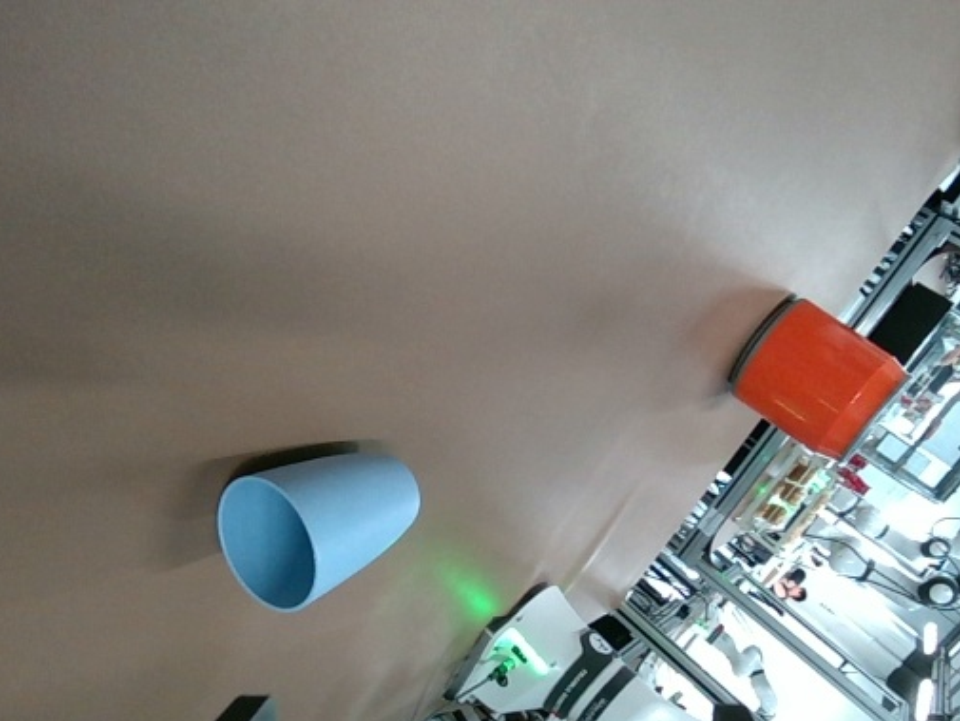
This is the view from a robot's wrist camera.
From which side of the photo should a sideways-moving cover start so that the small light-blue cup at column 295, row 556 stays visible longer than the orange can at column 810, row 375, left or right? right
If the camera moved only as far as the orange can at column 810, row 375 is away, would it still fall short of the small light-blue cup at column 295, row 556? no
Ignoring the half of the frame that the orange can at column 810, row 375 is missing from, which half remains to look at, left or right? right
